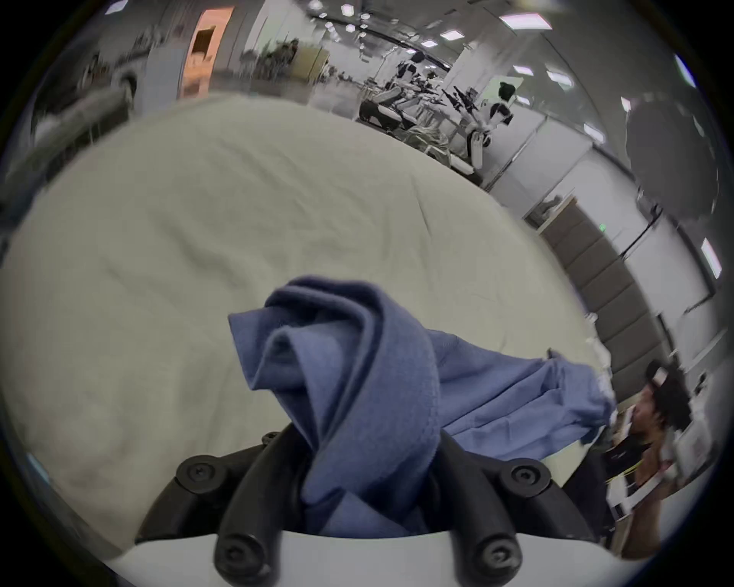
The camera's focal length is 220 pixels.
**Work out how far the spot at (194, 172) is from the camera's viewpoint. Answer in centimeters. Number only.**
25.8

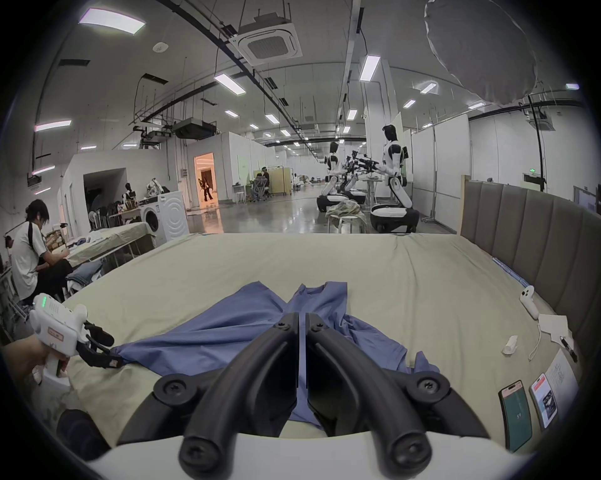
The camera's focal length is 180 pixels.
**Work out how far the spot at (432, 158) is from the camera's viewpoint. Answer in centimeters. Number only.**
247.2

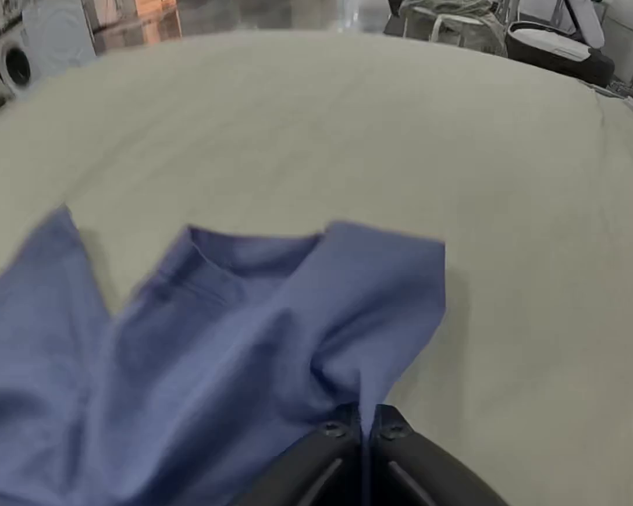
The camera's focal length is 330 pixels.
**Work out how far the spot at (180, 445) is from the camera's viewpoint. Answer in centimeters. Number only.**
10.4

